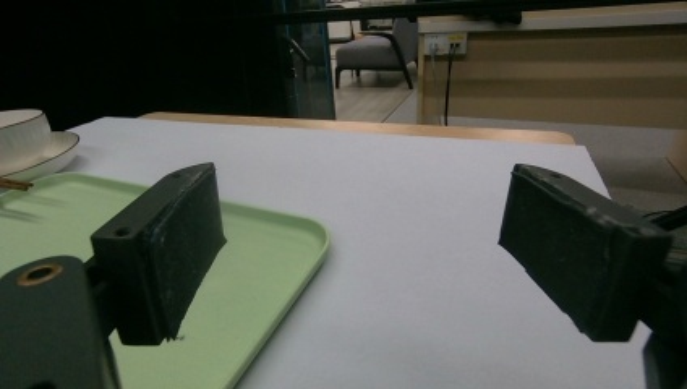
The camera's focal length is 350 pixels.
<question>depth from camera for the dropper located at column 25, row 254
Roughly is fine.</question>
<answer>can't see any dropper</answer>
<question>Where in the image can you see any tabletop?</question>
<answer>column 405, row 211</answer>
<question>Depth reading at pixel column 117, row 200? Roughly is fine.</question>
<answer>around 368 millimetres</answer>
